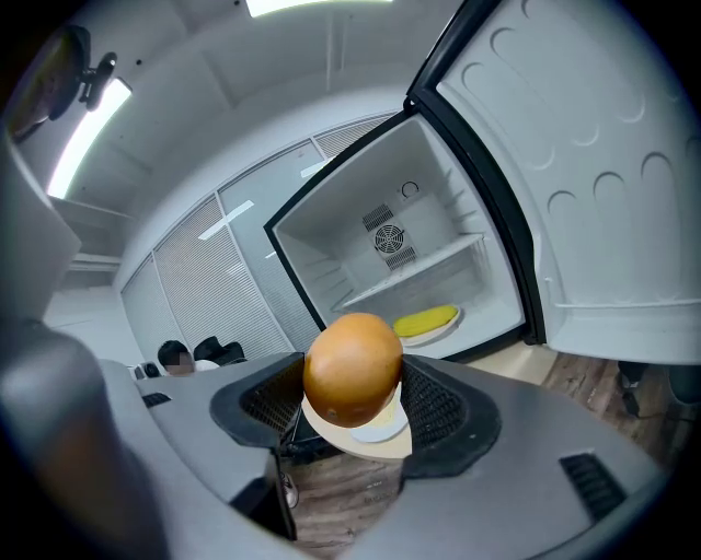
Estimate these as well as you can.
Depth order question: does the fruit at pixel (351,366) come after the point at (403,135) going away from the camera?
Answer: nope
What's the distance to the point at (345,370) from the camera position in centimeters?
Answer: 7.5 centimetres
Which of the two, the point at (404,258) or the point at (397,281), is further from the camera?
Answer: the point at (404,258)
